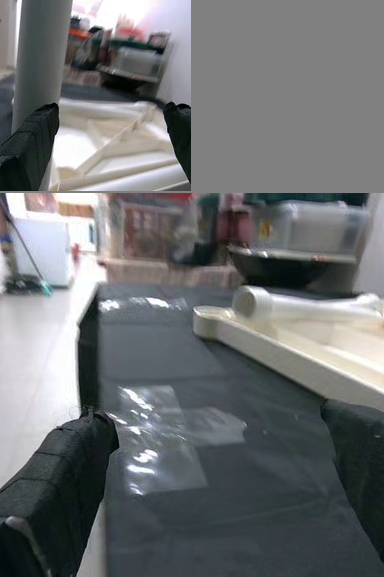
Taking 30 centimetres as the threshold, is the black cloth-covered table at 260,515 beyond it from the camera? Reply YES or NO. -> NO
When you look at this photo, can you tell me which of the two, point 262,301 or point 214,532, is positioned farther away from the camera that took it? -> Between point 214,532 and point 262,301, the one that lies farther from the camera is point 262,301.
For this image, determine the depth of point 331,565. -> In this image, the depth of point 331,565 is roughly 17.9 centimetres.
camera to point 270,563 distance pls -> Along the camera's viewing axis, point 270,563 is 17.8 centimetres out.
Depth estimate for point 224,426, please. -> Point 224,426 is at a depth of 29.2 centimetres.
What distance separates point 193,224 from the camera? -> Seen from the camera, point 193,224 lies at a depth of 117.6 centimetres.
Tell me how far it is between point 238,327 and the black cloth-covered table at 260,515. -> distance from point 238,327 to the black cloth-covered table at 260,515 is roughly 27.4 centimetres
